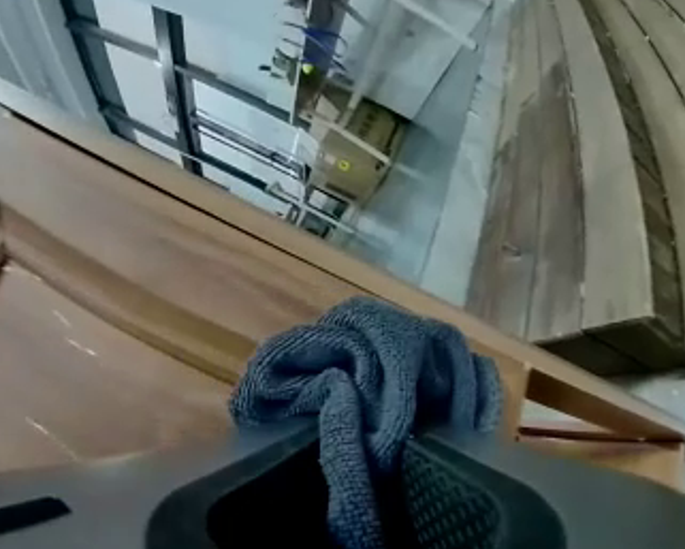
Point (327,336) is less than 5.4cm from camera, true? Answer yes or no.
No
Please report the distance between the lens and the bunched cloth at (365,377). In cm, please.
The depth is 9.4cm.
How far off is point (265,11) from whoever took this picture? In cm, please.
The depth is 195.1cm.
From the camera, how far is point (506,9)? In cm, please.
Roughly 117.3cm from the viewpoint.
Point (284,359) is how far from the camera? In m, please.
It's 0.108m away.
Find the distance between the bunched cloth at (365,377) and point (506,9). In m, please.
Roughly 1.883m.
